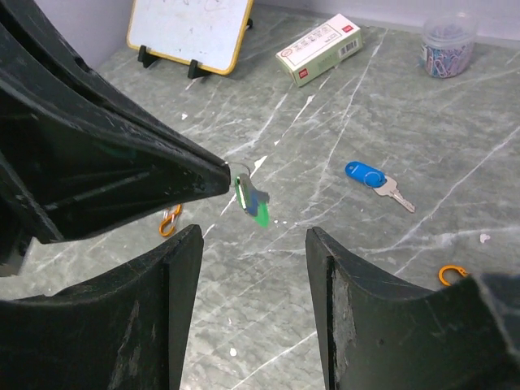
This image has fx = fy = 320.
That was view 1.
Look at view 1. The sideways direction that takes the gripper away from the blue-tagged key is left.
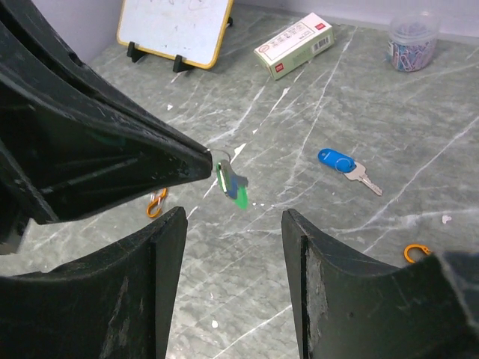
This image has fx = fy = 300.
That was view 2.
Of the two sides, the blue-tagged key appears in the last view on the right.
